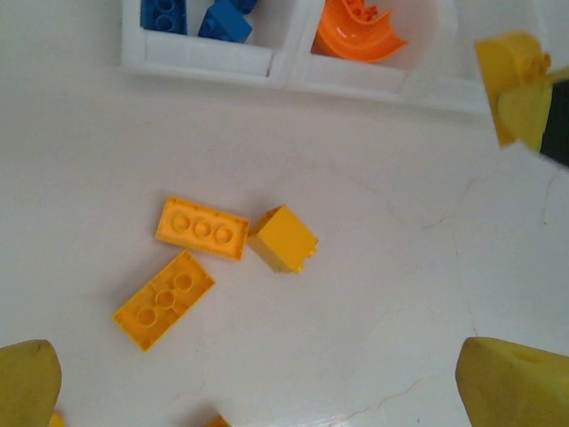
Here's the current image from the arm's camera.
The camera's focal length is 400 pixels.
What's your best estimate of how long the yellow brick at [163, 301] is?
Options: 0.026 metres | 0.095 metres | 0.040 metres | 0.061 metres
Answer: 0.061 metres
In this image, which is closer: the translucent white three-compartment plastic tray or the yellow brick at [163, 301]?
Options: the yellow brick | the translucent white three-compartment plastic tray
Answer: the yellow brick
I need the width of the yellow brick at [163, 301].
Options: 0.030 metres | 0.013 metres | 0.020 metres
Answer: 0.030 metres
